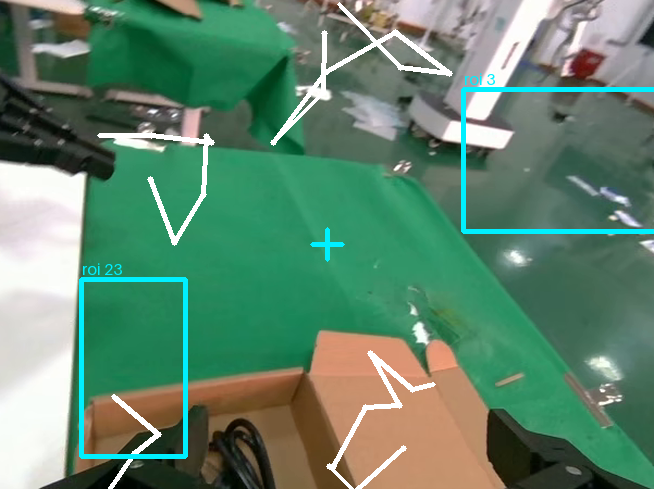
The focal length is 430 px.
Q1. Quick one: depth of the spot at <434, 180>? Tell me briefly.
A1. Roughly 2.61 m.

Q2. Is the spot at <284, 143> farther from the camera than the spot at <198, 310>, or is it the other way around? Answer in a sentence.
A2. The spot at <284, 143> is the farther one.

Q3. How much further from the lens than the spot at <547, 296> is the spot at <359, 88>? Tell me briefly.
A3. Estimated 1.37 m.

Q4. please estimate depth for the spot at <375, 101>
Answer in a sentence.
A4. The spot at <375, 101> sits about 3.33 m away.

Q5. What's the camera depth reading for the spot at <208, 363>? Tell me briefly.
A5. Maybe 0.42 m.

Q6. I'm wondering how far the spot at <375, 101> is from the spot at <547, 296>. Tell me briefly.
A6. Around 1.99 m.

